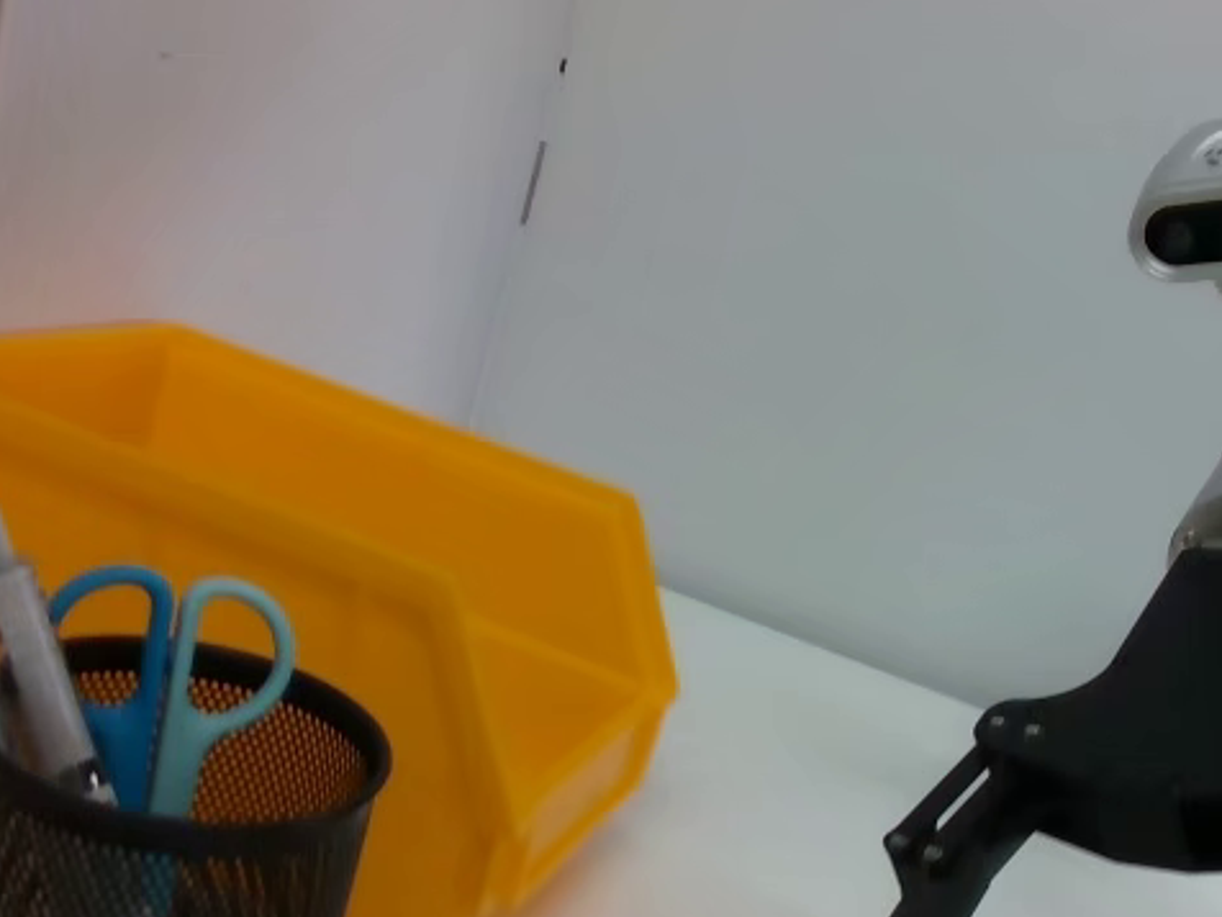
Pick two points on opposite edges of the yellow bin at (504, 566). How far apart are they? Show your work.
Real size ~ 23.5 cm
Edges: (136, 326), (593, 828)
Size in the image = sqrt((593 - 136)**2 + (828 - 326)**2) = 679 px
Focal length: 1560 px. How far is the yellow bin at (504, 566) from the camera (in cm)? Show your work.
Depth = focal length * real size / size in the image = 1560 * 23.5 / 679 = 54.0 cm
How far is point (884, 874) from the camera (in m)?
0.59
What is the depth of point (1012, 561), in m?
0.81
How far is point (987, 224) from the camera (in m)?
0.78
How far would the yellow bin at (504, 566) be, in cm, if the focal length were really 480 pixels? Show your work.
Depth = focal length * real size / size in the image = 480 * 23.5 / 679 = 16.6 cm
